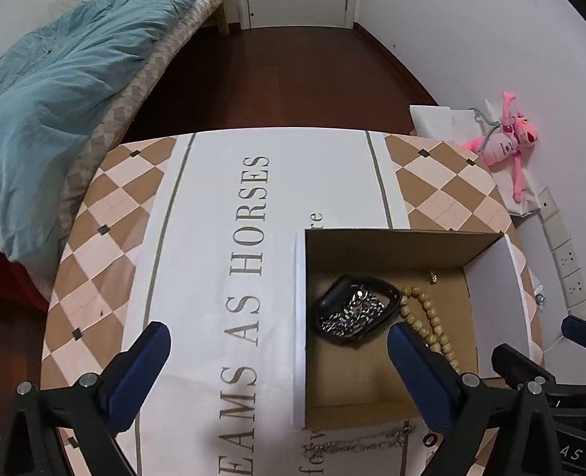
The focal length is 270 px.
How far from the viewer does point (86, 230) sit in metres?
0.241

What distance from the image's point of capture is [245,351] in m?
0.194

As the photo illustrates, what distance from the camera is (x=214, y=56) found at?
1.379 metres

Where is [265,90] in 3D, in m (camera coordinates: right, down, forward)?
(-0.121, -0.715, 1.138)

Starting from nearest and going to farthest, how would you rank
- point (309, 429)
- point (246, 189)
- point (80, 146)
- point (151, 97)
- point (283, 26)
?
point (309, 429)
point (246, 189)
point (80, 146)
point (151, 97)
point (283, 26)

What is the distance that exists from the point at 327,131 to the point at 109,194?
287 millimetres

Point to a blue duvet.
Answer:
(37, 117)

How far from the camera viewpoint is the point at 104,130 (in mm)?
360

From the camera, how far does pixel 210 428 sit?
0.161 m

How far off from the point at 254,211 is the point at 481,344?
25.7cm

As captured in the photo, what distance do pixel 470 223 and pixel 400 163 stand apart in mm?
111

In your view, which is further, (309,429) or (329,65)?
(329,65)

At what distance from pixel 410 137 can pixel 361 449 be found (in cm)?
36.4

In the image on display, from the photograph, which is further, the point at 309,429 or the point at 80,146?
the point at 80,146

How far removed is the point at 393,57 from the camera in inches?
51.12

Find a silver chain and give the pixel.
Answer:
(357,441)

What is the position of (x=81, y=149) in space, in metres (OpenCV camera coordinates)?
(-0.328, -0.144, 0.302)

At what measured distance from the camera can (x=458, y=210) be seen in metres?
0.267

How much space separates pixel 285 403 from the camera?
0.575 ft
